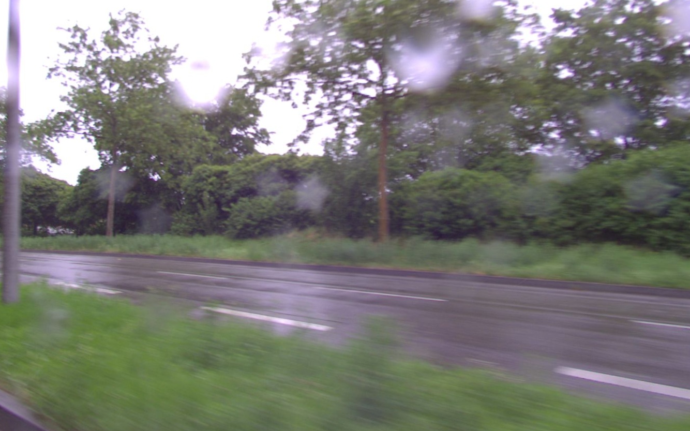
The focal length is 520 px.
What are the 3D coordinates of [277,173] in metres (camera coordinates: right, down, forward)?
(-4.20, -2.50, 31.44)

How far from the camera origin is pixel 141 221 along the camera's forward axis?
39.8m

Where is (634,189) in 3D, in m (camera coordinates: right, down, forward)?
(9.82, -0.87, 18.77)

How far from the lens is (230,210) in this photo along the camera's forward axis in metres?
30.7

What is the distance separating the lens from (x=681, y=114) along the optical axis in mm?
24852

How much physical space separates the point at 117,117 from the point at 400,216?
14616 millimetres

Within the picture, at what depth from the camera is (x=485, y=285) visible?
12.2m

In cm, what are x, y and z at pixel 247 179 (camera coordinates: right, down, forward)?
(-623, -220, 3236)

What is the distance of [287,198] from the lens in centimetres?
2899

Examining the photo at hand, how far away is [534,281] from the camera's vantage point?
11.5 metres

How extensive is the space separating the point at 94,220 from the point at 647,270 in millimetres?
37663

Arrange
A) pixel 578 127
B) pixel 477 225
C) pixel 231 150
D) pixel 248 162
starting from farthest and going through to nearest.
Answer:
pixel 231 150, pixel 248 162, pixel 578 127, pixel 477 225

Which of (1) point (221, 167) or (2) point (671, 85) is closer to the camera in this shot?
(2) point (671, 85)

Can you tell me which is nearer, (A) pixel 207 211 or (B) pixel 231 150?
(A) pixel 207 211

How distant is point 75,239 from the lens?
44.5 meters

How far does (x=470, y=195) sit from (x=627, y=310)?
1152 centimetres

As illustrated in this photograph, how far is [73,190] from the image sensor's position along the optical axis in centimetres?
3960

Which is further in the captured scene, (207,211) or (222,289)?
(207,211)

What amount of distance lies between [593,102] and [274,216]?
1661 cm

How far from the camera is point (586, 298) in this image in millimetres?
11024

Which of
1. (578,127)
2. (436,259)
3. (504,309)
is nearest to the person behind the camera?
(504,309)

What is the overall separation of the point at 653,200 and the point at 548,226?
3271 mm

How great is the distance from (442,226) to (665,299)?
1219 centimetres
